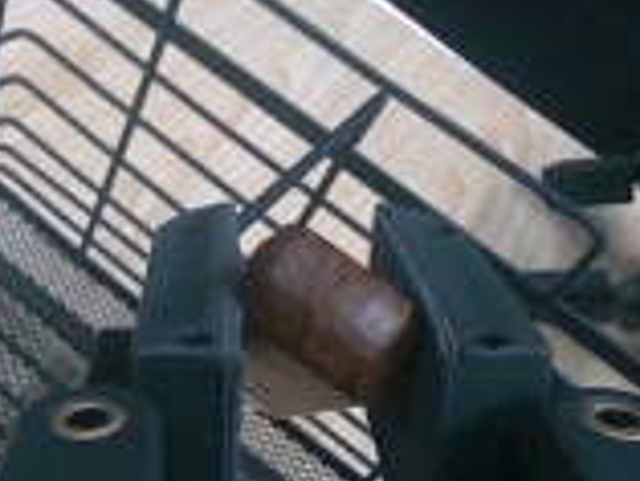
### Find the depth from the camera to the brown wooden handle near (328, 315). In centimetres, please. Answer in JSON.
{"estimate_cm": 9.0}

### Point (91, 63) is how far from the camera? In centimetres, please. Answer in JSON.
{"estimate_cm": 38.7}

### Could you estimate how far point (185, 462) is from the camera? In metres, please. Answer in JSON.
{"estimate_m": 0.079}

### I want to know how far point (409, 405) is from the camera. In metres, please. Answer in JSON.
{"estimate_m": 0.091}

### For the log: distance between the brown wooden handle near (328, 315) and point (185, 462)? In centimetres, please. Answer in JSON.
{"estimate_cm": 2.1}

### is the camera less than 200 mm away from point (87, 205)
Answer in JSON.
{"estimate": false}

